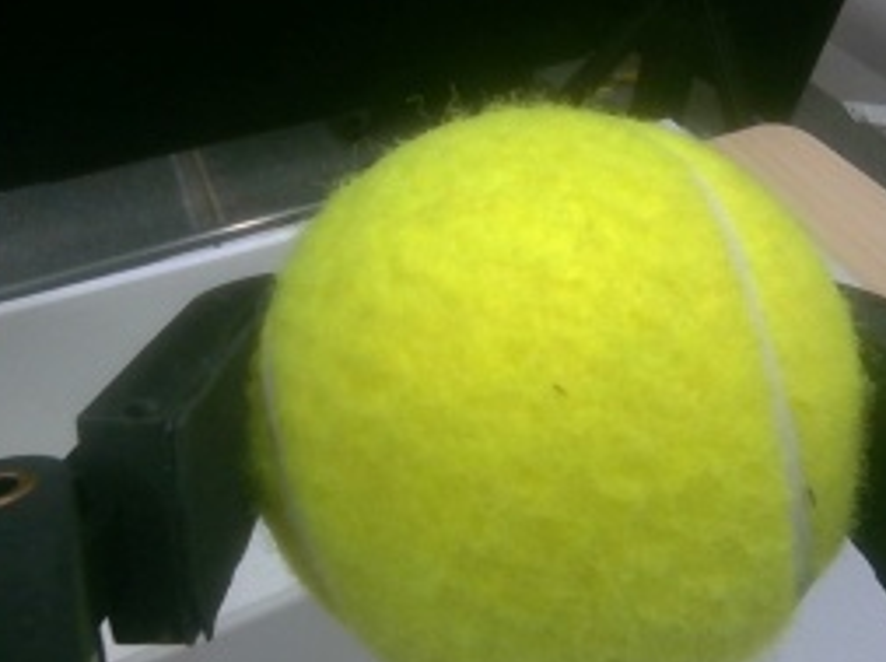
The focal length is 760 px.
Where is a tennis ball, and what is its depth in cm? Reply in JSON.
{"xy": [558, 397], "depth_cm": 6.4}
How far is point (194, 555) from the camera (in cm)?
6.4
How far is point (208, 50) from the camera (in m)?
1.094
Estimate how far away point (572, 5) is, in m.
1.308
